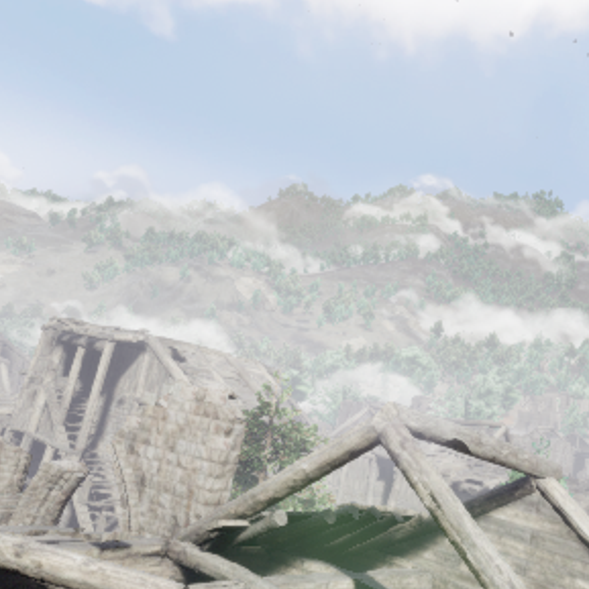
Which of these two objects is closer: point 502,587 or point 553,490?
point 502,587

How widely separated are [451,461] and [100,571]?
112 ft

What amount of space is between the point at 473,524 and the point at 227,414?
7450 millimetres

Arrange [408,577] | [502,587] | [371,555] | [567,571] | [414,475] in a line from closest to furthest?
[502,587] < [414,475] < [567,571] < [408,577] < [371,555]

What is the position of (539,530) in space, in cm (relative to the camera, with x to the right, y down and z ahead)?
(487, 472, 1218)

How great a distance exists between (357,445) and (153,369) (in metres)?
24.7

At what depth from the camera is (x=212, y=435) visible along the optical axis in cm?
1478

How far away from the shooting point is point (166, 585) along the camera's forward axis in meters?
8.93

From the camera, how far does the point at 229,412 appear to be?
14.8 metres

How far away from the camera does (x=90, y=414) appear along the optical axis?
32.1 metres

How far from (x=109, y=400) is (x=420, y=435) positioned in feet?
90.5

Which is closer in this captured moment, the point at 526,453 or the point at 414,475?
the point at 414,475

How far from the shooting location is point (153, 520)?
1505 cm

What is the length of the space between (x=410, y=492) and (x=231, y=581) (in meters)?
32.5

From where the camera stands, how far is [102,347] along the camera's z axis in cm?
3285

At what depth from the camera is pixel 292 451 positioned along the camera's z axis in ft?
73.1

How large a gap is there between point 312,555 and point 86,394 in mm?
24438

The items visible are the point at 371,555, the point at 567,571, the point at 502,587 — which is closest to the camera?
the point at 502,587

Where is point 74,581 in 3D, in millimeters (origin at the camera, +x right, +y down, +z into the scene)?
(-2814, 3847, 9144)

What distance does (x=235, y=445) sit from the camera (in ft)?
49.1

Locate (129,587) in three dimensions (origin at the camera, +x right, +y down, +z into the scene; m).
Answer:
(-2.08, 3.90, 8.97)

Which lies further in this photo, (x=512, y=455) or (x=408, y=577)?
(x=408, y=577)

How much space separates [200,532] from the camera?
12092mm
